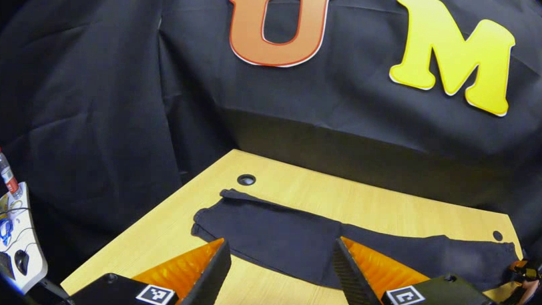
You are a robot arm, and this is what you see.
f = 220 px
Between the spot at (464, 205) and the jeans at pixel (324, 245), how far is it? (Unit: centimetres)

~53.5 centimetres.

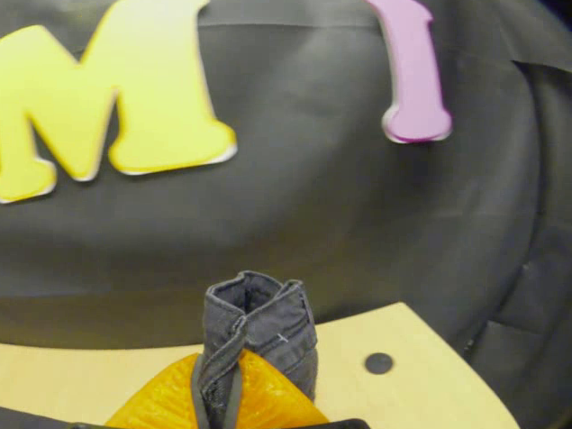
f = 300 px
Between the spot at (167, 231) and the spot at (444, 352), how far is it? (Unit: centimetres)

~40.1 centimetres.

